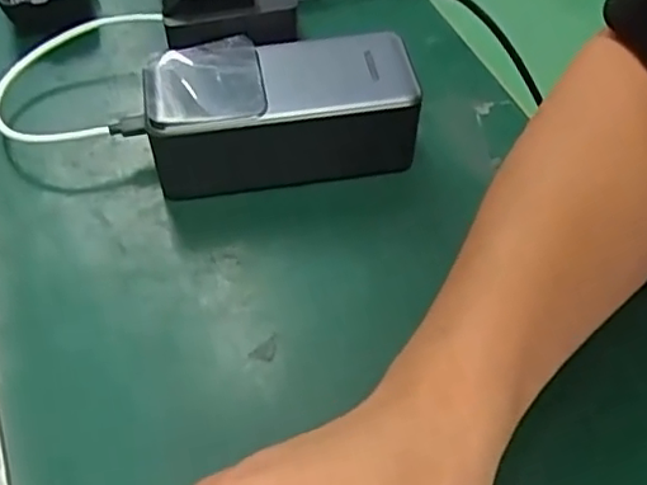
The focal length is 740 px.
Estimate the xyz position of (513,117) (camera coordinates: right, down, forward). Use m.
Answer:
(0.105, -0.069, 0.405)

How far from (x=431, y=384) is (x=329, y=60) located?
0.184 metres

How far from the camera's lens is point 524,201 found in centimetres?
29.3

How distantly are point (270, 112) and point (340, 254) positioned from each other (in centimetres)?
7.6

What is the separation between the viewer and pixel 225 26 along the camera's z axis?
405mm

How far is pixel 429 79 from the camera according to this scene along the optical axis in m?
0.426

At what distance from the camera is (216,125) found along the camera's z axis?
13.17 inches

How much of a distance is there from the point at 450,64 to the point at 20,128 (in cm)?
24.6

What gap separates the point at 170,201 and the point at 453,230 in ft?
0.463

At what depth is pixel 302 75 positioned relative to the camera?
0.348 m

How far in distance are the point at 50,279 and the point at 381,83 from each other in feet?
0.585

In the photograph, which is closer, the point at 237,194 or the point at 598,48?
the point at 598,48

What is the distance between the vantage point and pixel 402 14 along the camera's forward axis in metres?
0.461

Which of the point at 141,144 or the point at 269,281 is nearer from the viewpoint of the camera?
the point at 269,281

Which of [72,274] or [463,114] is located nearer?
[72,274]

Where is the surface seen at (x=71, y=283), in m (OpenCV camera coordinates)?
(-0.115, 0.019, 0.337)

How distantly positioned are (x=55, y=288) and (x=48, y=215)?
0.139ft

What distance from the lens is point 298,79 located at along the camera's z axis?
34.7 centimetres

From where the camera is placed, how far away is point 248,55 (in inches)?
14.01

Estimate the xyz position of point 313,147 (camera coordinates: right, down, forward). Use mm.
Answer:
(-5, -46, 357)

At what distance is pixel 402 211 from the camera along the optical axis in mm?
373
